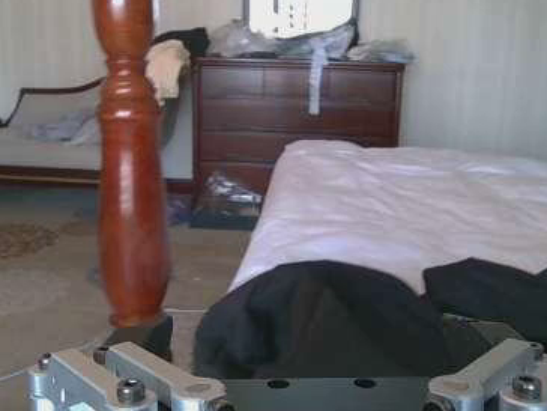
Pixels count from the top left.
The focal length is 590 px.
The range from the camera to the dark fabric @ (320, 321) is 39 cm.
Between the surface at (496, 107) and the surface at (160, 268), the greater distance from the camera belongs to the surface at (496, 107).
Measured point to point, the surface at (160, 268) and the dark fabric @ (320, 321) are 48 cm apart.
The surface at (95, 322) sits 205 cm from the camera.
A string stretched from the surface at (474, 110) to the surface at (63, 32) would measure 267 cm.
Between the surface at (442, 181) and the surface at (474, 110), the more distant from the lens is the surface at (474, 110).
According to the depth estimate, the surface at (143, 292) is 83 cm from the camera.
